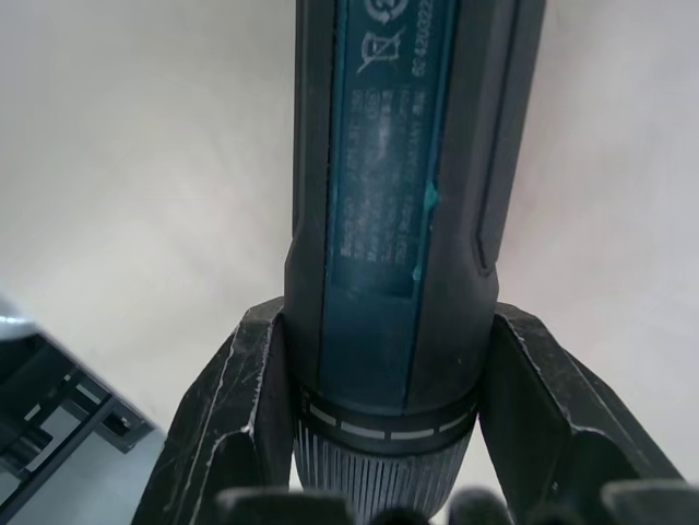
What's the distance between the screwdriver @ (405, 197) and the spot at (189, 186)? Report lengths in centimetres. 6 centimetres.
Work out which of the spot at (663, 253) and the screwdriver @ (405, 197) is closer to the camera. The screwdriver @ (405, 197).
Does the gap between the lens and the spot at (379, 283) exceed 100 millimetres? No.
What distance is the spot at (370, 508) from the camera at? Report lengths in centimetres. 8 centimetres.
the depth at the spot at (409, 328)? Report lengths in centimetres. 7 centimetres.
